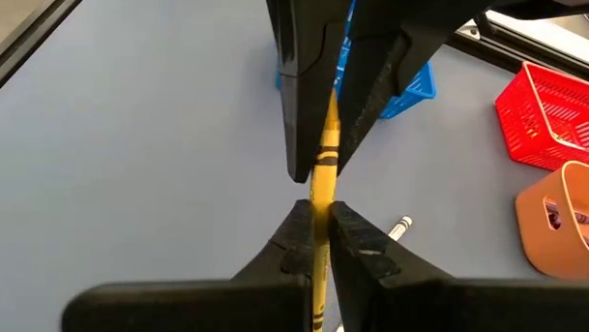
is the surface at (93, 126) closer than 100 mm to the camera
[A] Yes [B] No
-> [B]
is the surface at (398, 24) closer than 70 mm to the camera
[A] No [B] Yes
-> [A]
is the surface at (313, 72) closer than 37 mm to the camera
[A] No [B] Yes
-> [A]
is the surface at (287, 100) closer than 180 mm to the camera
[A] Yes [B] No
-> [A]
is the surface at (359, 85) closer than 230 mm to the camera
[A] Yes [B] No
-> [A]
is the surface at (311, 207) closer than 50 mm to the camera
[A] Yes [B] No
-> [B]
